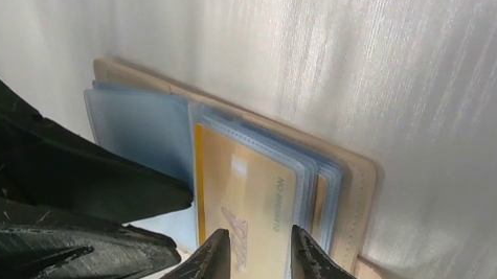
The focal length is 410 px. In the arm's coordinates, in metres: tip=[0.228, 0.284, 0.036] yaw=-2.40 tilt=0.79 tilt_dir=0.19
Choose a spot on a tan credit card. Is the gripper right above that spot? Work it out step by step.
Tan credit card: pixel (246, 189)
Where the gripper would land: (284, 221)
Offset right in the image ≈ -0.019 m
Offset up in the image ≈ 0.007 m
Image right, in the arm's axes = (cos(yaw), sin(yaw)) = (cos(-2.40), sin(-2.40)) = (-0.737, -0.675)
Image up, in the arm's axes = (-sin(yaw), cos(yaw)) = (0.675, -0.737)
Move = offset right × image right + offset up × image up = -0.019 × (-0.737, -0.675) + 0.007 × (0.675, -0.737) = (0.019, 0.008) m
New position = tip + move = (0.228, 0.284) + (0.019, 0.008) = (0.247, 0.292) m
Distance to move = √(0.019² + 0.008²) = 0.021 m
Lined up (within 0.02 m)? 0.021 ≥ 0.02, so no
